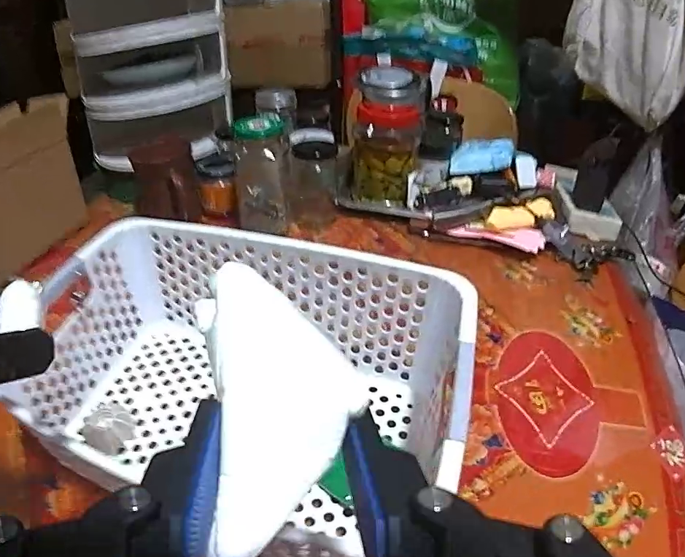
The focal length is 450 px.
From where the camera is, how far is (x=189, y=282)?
39.1 cm

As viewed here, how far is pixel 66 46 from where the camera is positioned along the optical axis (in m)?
0.903

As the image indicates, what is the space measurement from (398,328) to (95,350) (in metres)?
0.262

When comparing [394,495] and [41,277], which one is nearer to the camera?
[394,495]

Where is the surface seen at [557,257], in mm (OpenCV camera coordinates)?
(299, -31, 571)

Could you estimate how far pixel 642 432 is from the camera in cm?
35.0

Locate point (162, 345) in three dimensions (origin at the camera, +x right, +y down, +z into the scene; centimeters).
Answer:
(-17.2, 6.4, 40.3)

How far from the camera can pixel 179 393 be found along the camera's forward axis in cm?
35.9

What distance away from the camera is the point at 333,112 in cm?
103.2

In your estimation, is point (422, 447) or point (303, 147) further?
point (303, 147)

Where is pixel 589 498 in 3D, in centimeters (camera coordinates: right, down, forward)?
(21.3, 17.7, 30.0)

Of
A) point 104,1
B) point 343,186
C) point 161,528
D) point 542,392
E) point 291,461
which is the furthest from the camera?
point 343,186

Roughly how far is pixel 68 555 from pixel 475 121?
41.00 inches

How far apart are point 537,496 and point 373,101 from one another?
1.642 ft

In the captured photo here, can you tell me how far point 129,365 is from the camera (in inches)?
14.94

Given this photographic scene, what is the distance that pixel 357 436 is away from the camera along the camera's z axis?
0.104m

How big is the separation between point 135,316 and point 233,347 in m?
0.314

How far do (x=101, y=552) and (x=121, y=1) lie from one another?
641 mm

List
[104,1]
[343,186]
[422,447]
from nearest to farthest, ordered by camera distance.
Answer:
[422,447] < [104,1] < [343,186]

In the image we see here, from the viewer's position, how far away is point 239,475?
11.0 cm

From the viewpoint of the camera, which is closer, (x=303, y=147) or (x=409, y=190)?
(x=303, y=147)

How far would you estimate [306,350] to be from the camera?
0.131 meters

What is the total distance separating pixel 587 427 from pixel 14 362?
0.431 metres
